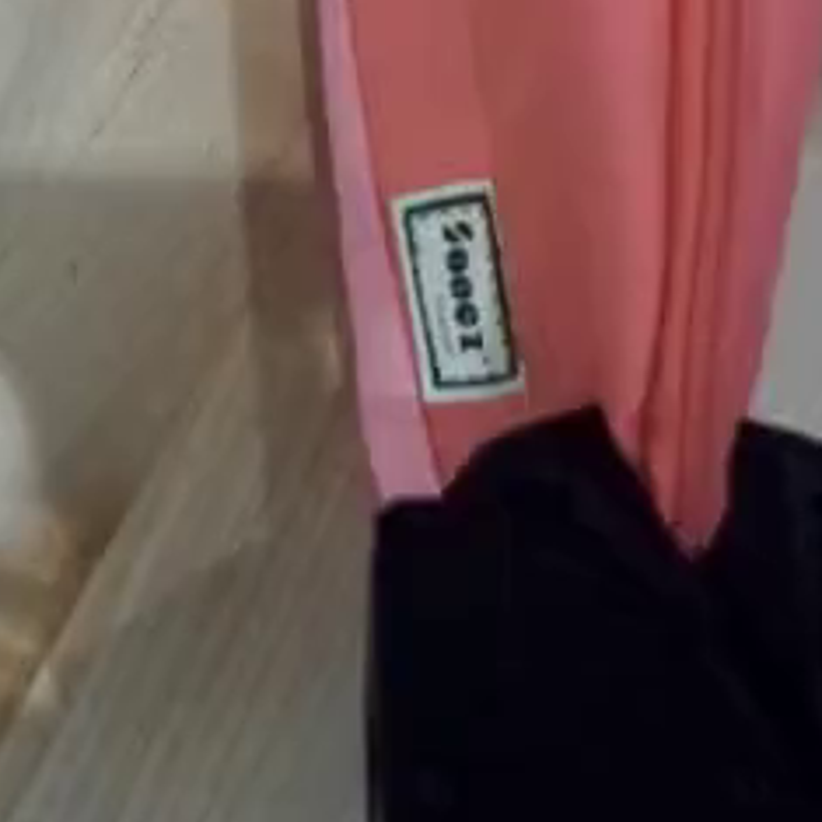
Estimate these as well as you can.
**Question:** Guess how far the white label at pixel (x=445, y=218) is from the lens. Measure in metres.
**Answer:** Approx. 0.208 m

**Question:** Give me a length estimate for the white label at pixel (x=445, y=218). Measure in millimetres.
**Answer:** Approx. 35 mm

